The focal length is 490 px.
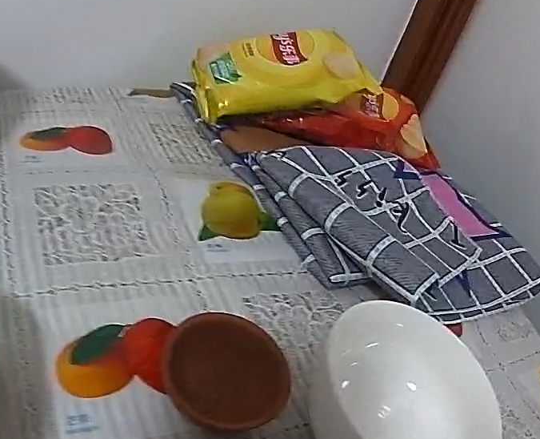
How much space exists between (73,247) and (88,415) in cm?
12.7

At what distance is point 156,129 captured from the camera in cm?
47.6

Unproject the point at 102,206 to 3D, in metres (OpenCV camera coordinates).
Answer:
(-0.123, -0.013, 0.352)

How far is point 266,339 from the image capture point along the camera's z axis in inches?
10.66

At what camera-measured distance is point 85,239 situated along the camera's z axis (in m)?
0.322

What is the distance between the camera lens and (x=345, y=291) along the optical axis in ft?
1.218

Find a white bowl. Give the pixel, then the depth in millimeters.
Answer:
(403, 401), 295 millimeters

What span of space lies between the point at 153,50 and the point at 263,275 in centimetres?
32.4

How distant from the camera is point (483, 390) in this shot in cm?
27.2

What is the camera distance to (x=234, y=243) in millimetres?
376

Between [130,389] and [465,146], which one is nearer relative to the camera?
[130,389]

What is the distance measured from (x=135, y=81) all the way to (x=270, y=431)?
0.435m

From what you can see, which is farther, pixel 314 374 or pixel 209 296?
pixel 209 296

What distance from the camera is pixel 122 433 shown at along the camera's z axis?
22.4cm

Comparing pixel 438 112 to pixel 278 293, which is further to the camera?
pixel 438 112

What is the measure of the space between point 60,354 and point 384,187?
12.37 inches

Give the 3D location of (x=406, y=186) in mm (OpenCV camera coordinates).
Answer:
(131, -36, 465)

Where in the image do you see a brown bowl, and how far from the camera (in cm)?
(227, 369), 26.1 cm

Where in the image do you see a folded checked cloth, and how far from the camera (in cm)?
(391, 217), 43.2 cm

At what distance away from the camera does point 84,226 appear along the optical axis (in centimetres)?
33.0
